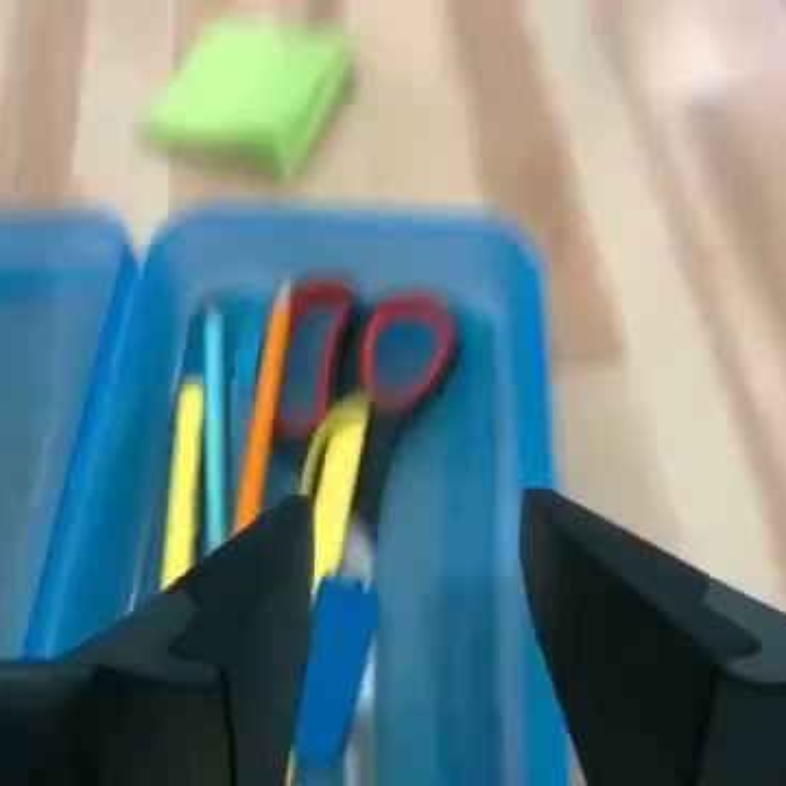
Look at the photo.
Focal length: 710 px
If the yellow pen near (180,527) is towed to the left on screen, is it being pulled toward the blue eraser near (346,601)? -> No.
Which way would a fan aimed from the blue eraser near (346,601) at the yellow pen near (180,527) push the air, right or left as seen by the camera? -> Left.
